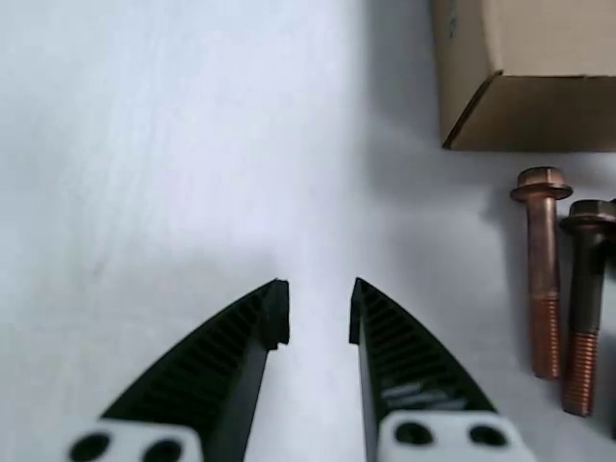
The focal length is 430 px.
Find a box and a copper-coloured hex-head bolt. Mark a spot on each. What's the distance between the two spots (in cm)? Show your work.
Box: at (526, 66), depth ≈ 13.3 cm
Copper-coloured hex-head bolt: at (542, 187), depth ≈ 16.1 cm
Offset across the image ≈ 3.9 cm
Depth offset = 16.1 - 13.3 = 2.8 cm
Straight-line distance = sqrt(offset across the image^2 + depth offset^2) = sqrt(3.9^2 + 2.8^2) = 4.8 cm
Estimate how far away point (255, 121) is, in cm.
19.0
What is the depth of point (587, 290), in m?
0.157
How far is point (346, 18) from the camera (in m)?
0.205
